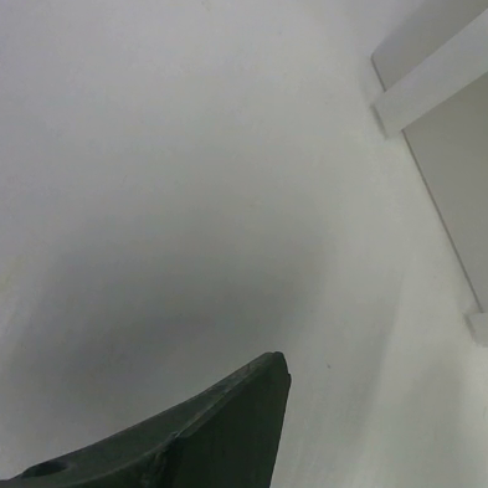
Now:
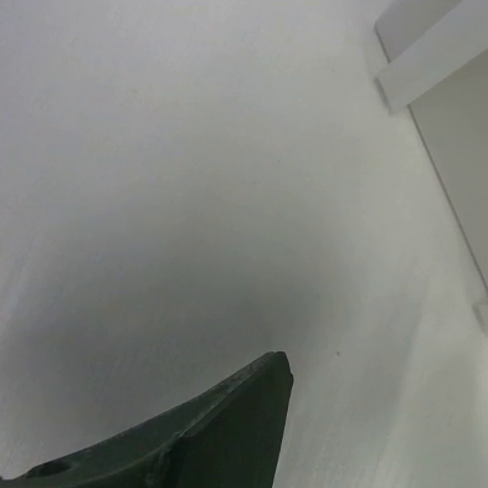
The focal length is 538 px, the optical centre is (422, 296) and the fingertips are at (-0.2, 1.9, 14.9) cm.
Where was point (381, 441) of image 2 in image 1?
[370, 449]
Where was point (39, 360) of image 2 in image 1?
[49, 370]
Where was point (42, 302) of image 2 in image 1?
[53, 315]
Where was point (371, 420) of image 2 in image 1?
[361, 429]
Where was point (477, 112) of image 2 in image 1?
[466, 137]
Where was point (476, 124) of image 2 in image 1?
[465, 148]
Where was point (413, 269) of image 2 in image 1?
[406, 281]
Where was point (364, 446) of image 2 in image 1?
[354, 454]
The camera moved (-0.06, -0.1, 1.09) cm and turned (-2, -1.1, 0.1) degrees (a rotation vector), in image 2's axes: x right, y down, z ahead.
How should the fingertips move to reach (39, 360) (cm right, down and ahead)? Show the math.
Same point in image 1: (49, 370)
Lens distortion: small
With the camera's turn undone = (49, 370) rotated by (2, 1.1, -0.1) degrees = (66, 351)
Disparity in x = 66 - 39 = 27 px
Pixels from centre = 66 - 422 = -356 px
Depth = (focal length · move right - pixels from centre · move ahead) / disparity = (538 · (-0.06) - (-356) · 1.09) / 27 = (-32.28 - (-388.04)) / 27 = 355.76 / 27 = 13.2 cm
Right of the camera = (x - centre x) · depth / focal length = (39 - 422) · 13.2 / 538 = -9.4 cm
Down from the camera = (y - centre y) · depth / focal length = (360 - 296) · 13.2 / 538 = 1.6 cm
Offset = (right, down, depth) - fingertips = (-9.4, 1.6, 13.2) - (-0.2, 1.9, 14.9) = (-9.2, -0.3, -1.7) cm
Between the fingers? no
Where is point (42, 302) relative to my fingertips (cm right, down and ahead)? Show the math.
Same point in image 1: (53, 315)
Lens distortion: small
With the camera's turn undone = (53, 315) rotated by (2, 1.1, -0.1) degrees = (68, 297)
Disparity in x = 68 - 42 = 26 px
Pixels from centre = 68 - 422 = -354 px
Depth = (focal length · move right - pixels from centre · move ahead) / disparity = (538 · (-0.06) - (-354) · 1.09) / 26 = (-32.28 - (-385.86)) / 26 = 353.58 / 26 = 13.6 cm
Right of the camera = (x - centre x) · depth / focal length = (42 - 422) · 13.6 / 538 = -9.6 cm
Down from the camera = (y - centre y) · depth / focal length = (302 - 296) · 13.6 / 538 = 0.2 cm
Offset = (right, down, depth) - fingertips = (-9.6, 0.2, 13.6) - (-0.2, 1.9, 14.9) = (-9.4, -1.7, -1.3) cm
Between the fingers? no
